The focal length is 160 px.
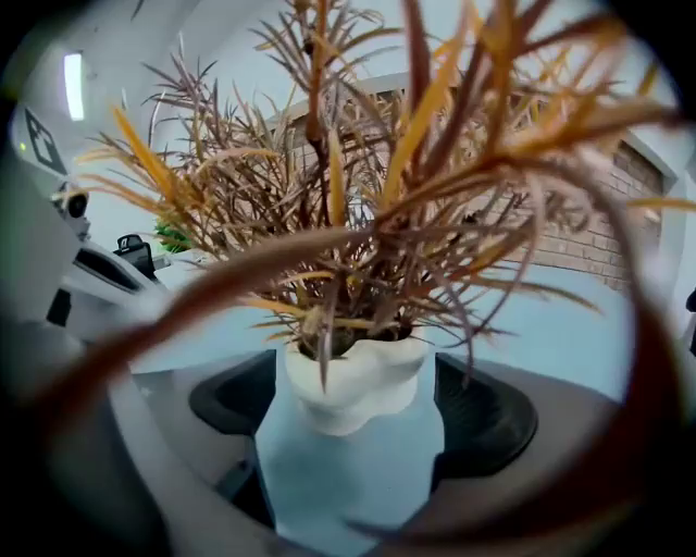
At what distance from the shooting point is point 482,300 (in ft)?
0.74

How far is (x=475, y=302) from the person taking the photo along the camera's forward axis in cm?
22.4

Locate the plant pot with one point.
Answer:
(353,386)
